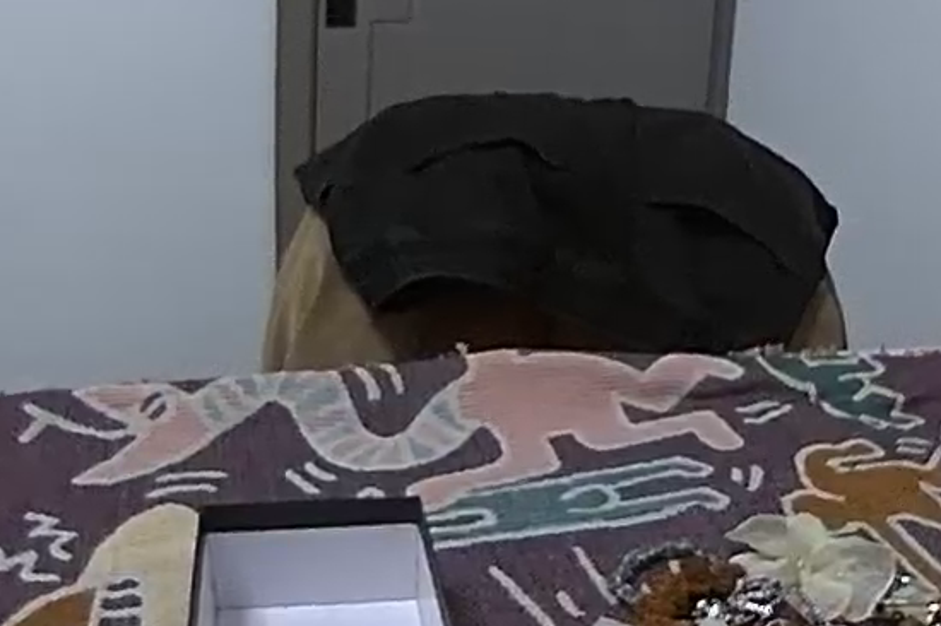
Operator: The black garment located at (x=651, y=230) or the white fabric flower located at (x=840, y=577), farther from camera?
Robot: The black garment.
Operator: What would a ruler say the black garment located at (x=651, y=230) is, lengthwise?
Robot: 49.0 cm.
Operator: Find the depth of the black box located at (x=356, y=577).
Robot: 48.2 cm.
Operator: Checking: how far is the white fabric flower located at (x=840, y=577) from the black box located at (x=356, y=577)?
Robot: 23.8 cm.
